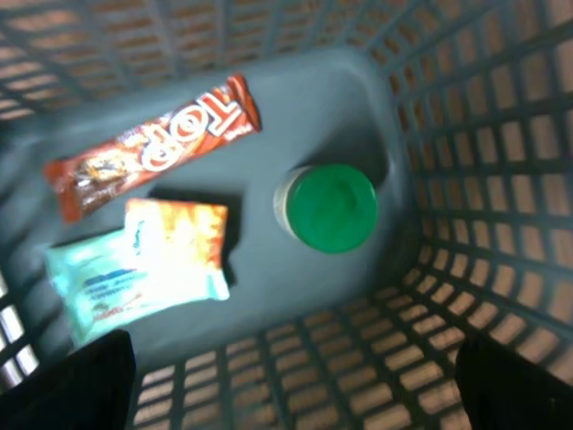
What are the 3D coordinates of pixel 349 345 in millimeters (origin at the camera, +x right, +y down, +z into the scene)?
(49, 103, 303)

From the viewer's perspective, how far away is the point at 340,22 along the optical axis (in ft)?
0.976

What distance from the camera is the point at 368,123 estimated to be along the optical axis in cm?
37.0

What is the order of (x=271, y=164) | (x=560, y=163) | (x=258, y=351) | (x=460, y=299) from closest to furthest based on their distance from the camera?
(x=560, y=163)
(x=460, y=299)
(x=258, y=351)
(x=271, y=164)

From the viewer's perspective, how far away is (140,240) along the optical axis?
29.4cm

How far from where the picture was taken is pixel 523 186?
248mm

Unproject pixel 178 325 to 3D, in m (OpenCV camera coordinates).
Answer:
(-0.097, 0.100, 0.350)

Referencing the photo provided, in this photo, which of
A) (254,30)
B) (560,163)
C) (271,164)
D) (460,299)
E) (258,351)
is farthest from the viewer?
(271,164)

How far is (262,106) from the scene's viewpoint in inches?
13.77

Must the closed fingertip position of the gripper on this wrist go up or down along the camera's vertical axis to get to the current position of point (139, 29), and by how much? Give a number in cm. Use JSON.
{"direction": "up", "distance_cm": 14.1}

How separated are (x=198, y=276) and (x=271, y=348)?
0.283ft

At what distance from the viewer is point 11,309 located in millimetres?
308

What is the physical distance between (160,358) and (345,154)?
0.251m

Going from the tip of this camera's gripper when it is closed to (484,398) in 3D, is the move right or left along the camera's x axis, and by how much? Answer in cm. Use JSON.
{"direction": "right", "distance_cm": 4.2}

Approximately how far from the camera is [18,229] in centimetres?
32.0

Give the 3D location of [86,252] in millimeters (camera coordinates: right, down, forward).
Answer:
(-163, 31, 317)

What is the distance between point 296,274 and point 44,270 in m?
0.217

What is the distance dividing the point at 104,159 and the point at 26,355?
0.548 feet

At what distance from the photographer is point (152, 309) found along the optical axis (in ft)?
1.052

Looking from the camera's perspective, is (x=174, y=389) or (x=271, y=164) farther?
(x=271, y=164)

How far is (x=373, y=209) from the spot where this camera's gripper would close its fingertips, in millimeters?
209

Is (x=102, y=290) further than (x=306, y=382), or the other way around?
(x=102, y=290)

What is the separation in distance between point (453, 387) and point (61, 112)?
0.348 metres

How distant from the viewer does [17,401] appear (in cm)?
6.2

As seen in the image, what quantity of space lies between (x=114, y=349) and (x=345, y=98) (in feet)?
1.056

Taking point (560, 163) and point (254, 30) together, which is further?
point (254, 30)

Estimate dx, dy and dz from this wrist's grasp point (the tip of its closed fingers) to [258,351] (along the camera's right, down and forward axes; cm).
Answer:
(-2.4, 8.1, 23.1)
